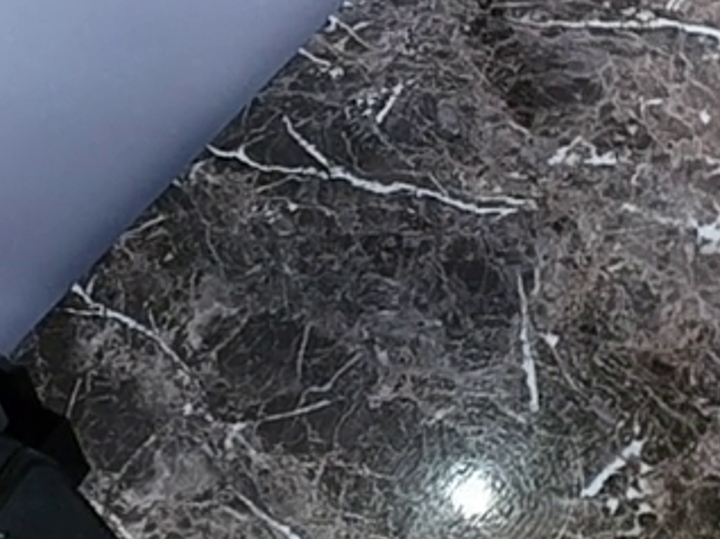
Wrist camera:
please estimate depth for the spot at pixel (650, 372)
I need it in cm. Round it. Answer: 38 cm
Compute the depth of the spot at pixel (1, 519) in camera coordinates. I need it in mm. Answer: 129 mm
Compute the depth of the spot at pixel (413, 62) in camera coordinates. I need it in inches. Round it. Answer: 23 in
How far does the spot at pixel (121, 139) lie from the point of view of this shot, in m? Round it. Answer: 0.63 m
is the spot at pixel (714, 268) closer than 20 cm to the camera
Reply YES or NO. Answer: NO
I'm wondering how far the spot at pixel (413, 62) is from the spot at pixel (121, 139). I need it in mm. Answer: 253 mm
